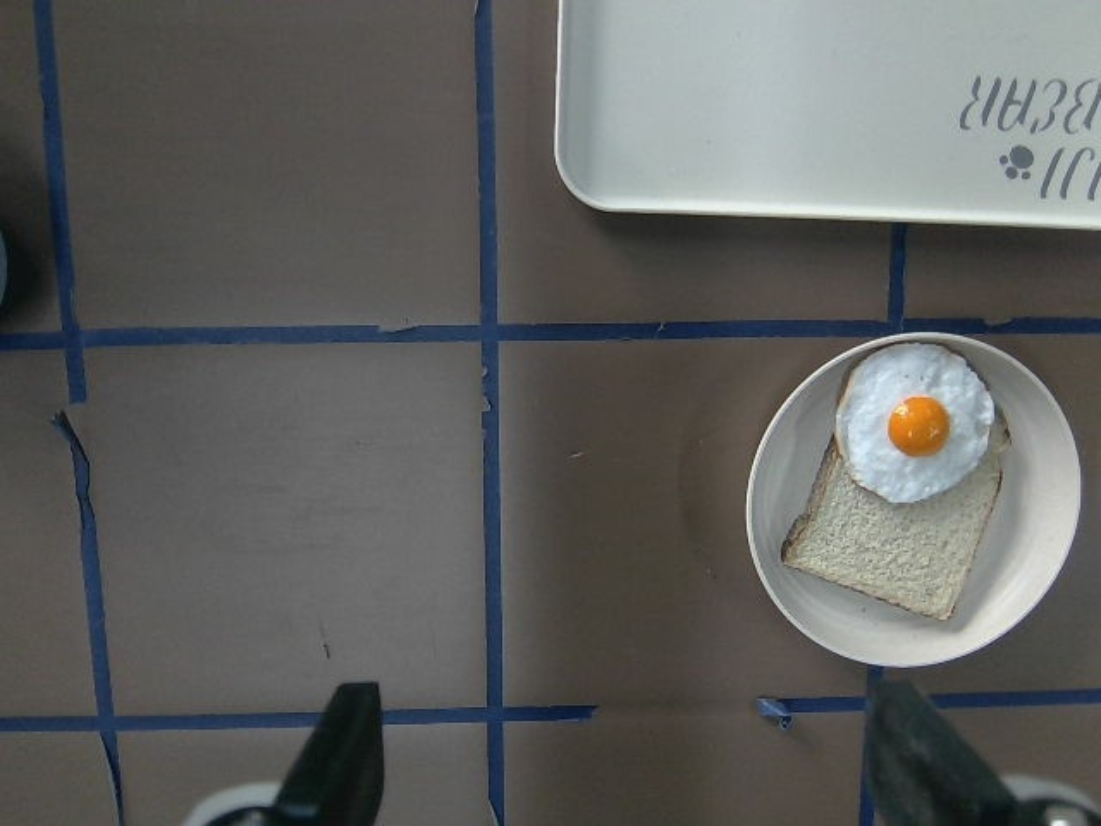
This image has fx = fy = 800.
teleop here, will the orange yolk @ x=919, y=425 fit between the pads at 2 centimeters open? (Y/N) N
Estimate how far from the lens the bread @ x=904, y=554 is. Report lengths in cm. Leave out the unit. 47.2
Distance between the bread @ x=904, y=554 and the orange yolk @ x=919, y=425 please
Report lengths in cm. Leave out the unit. 8.2
